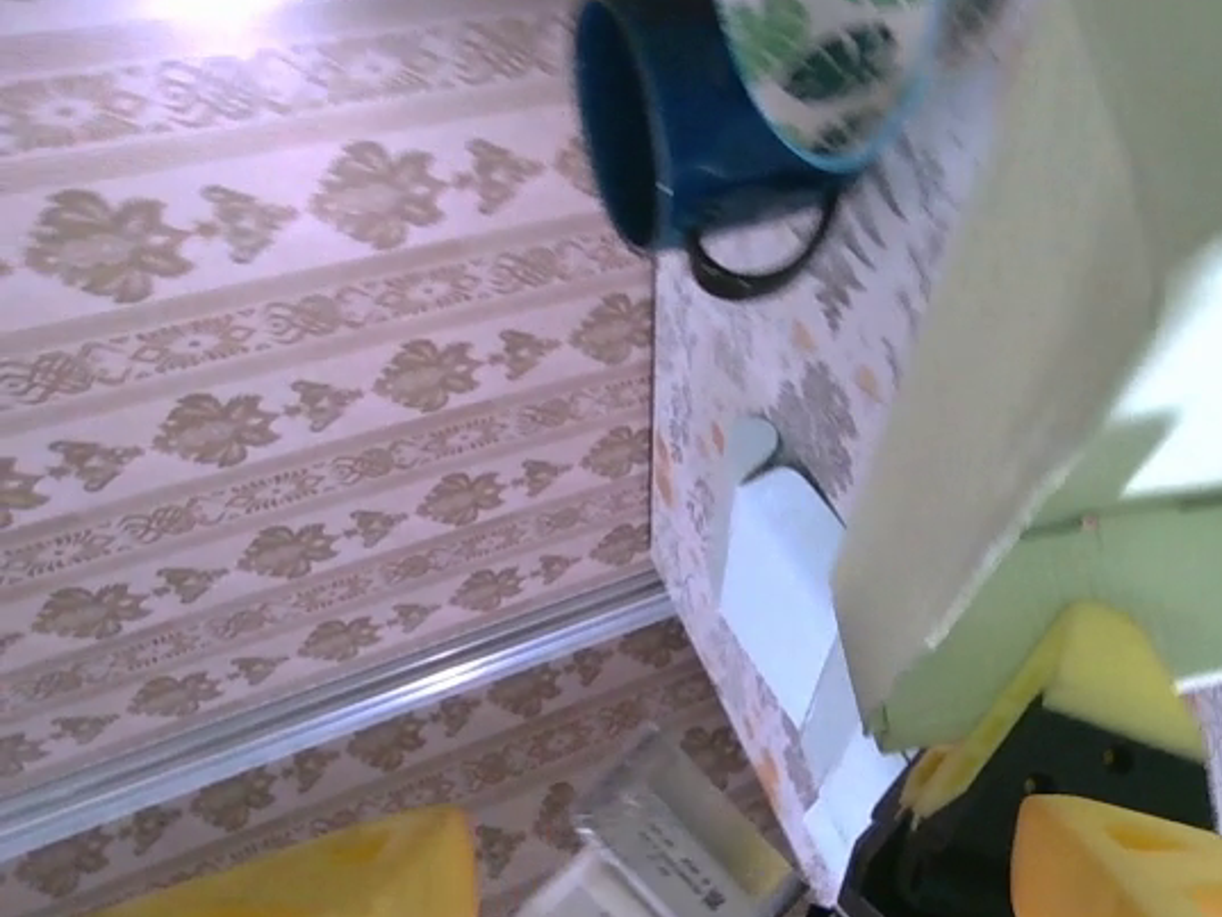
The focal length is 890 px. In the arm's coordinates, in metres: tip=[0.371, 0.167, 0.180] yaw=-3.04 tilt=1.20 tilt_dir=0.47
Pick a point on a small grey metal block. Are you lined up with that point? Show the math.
Small grey metal block: at (679, 858)
Going straight down, the gripper lands: right of the image
Error right in the image: about -0.032 m
Error up in the image: about -0.067 m
Image right, in the arm's axes = (cos(yaw), sin(yaw)) = (cos(-3.04), sin(-3.04)) = (-0.995, -0.101)
Image up, in the arm's axes = (-sin(yaw), cos(yaw)) = (0.101, -0.995)
Move = error right * image right + error up * image up = -0.032 * (-0.995, -0.101) + (-0.067) * (0.101, -0.995) = (0.025, 0.070) m
Target = tip + move = (0.371, 0.167) + (0.025, 0.070) = (0.396, 0.237) m
Distance to move = sqrt(0.025^2 + 0.070^2) = 0.074 m
Lined up (within 0.02 m)? 0.074 >= 0.02, so no
